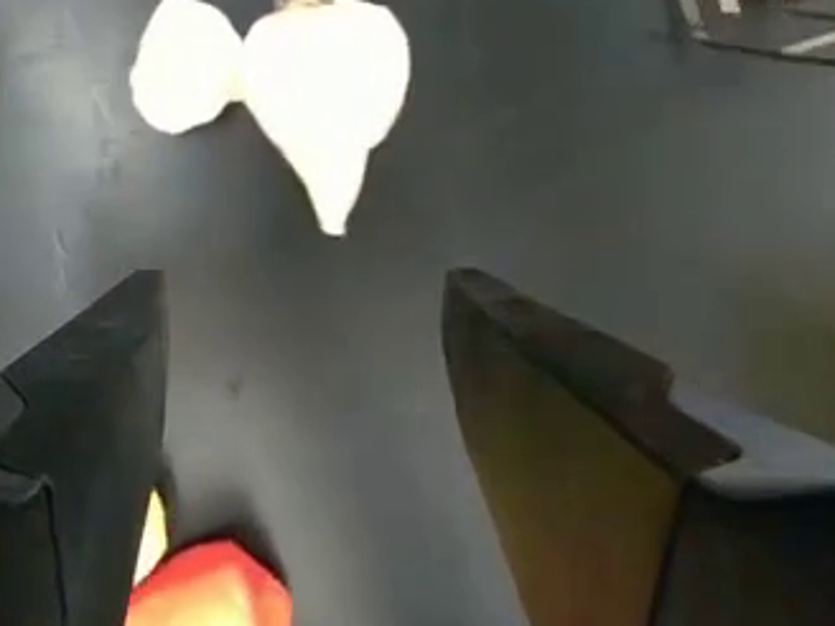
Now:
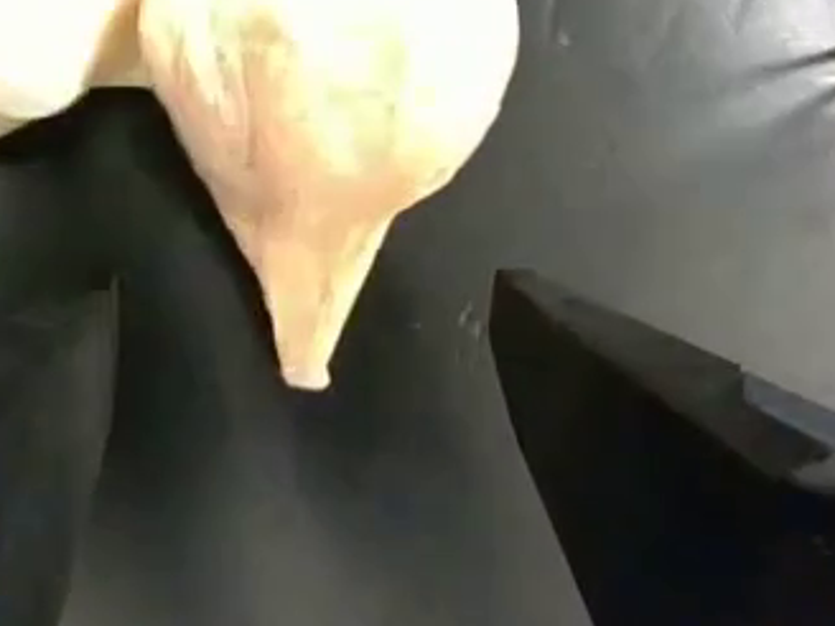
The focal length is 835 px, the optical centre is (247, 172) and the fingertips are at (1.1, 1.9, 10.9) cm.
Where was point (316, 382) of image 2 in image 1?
[338, 231]
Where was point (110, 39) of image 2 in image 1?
[231, 84]
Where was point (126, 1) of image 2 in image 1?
[235, 71]
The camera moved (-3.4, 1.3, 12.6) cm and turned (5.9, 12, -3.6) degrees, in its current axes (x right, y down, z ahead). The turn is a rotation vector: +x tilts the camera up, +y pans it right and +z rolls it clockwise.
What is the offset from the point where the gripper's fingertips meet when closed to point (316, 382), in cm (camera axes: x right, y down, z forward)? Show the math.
Match in image 1: (338, 231)
Lens distortion: small
Corrected for the turn = (338, 231) rotated by (-5.9, -12, 3.6) degrees = (156, 319)
Disparity in x = 156 - 316 = -160 px
Pixels from centre = 156 - 247 = -91 px
Depth = (focal length * move right - pixels from centre * move ahead) / disparity = (835 * (-3.4) - (-91) * 12.6) / (-160) = (-2839 - (-1146.6)) / (-160) = -1692.4 / (-160) = 10.6 cm
Right of the camera = (x - centre x) * depth / focal length = (316 - 247) * 10.6 / 835 = 0.9 cm
Down from the camera = (y - centre y) * depth / focal length = (382 - 172) * 10.6 / 835 = 2.7 cm
Offset = (right, down, depth) - fingertips = (0.9, 2.7, 10.6) - (1.1, 1.9, 10.9) = (-0.2, 0.8, -0.3) cm
Would the fingertips close on that exact spot? yes
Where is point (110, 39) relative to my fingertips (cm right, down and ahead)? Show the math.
Match in image 1: (231, 84)
Lens distortion: small
Corrected for the turn = (231, 84) rotated by (-5.9, -12, 3.6) degrees = (56, 163)
Disparity in y = 163 - 39 = 124 px
Pixels from centre = 163 - 172 = -9 px
Depth = (focal length * move down - pixels from centre * move ahead) / disparity = (835 * 1.3 - (-9) * 12.6) / 124 = (1085.5 - (-113.4)) / 124 = 1198.9 / 124 = 9.7 cm
Right of the camera = (x - centre x) * depth / focal length = (110 - 247) * 9.7 / 835 = -1.6 cm
Down from the camera = (y - centre y) * depth / focal length = (39 - 172) * 9.7 / 835 = -1.5 cm
Offset = (right, down, depth) - fingertips = (-1.6, -1.5, 9.7) - (1.1, 1.9, 10.9) = (-2.7, -3.4, -1.2) cm
Would the fingertips close on that exact spot? no
